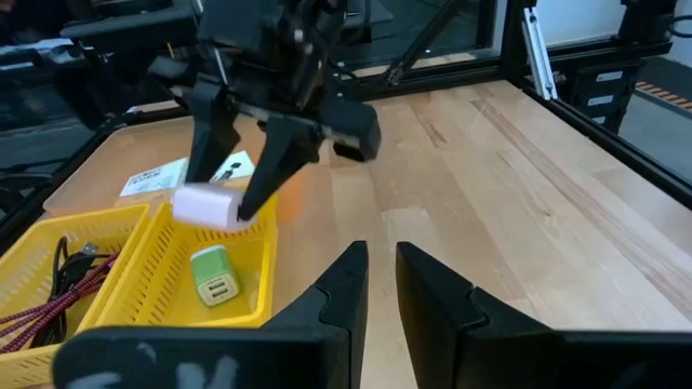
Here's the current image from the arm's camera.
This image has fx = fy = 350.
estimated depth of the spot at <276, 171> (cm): 24.4
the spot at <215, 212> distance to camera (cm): 23.0
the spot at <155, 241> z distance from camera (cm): 29.9
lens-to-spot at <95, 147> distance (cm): 56.7
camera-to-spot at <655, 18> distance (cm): 58.1
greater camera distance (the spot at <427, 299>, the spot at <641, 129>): spot at <641, 129>
